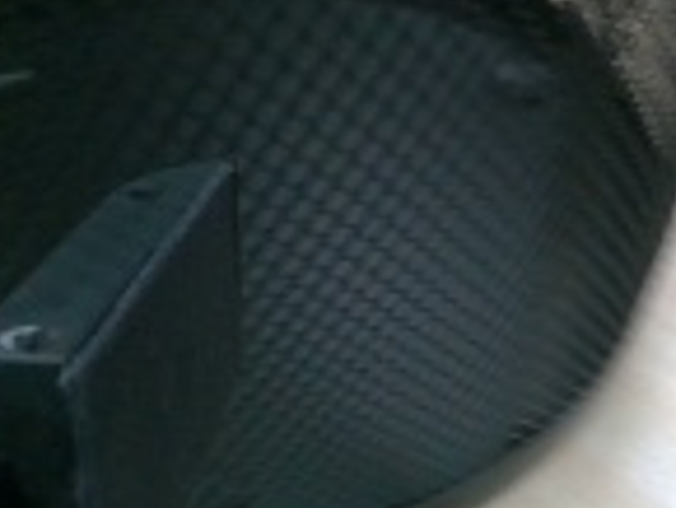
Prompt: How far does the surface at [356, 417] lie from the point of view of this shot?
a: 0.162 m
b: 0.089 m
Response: a

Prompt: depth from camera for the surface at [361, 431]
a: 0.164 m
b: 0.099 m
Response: a

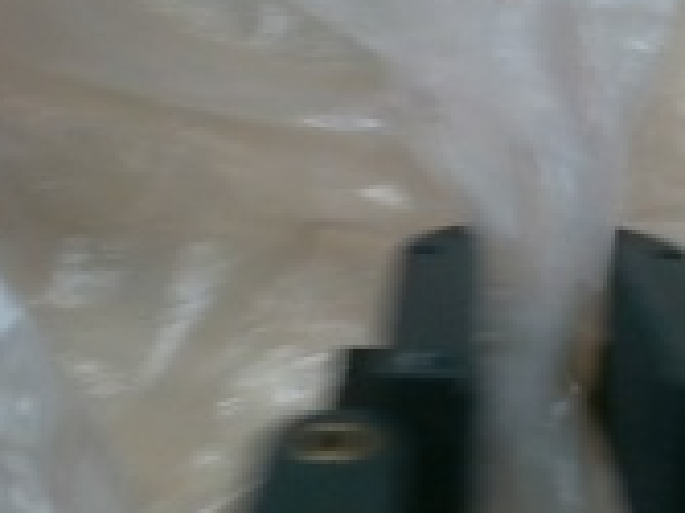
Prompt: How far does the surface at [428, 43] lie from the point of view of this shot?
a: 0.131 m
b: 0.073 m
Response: a

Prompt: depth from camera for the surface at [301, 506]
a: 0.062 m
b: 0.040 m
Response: a

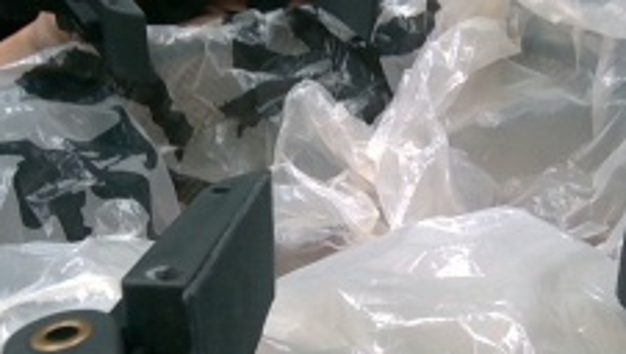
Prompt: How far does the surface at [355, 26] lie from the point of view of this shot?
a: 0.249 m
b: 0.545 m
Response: a

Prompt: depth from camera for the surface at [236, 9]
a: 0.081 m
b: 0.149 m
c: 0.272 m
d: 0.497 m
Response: c

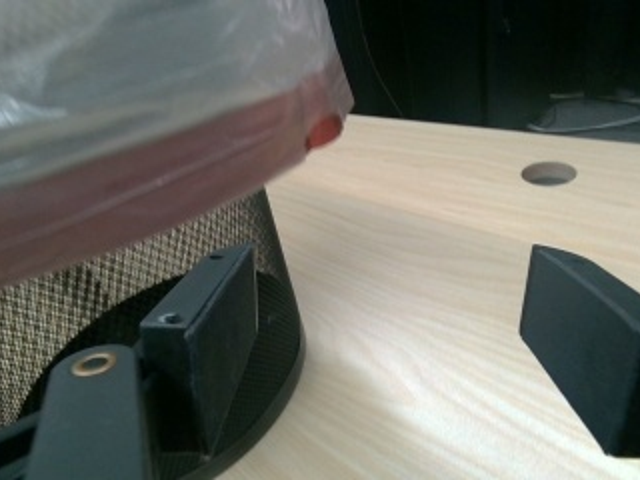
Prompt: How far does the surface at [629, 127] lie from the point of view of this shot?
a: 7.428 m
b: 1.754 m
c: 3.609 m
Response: b

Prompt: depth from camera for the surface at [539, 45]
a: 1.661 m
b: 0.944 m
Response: a

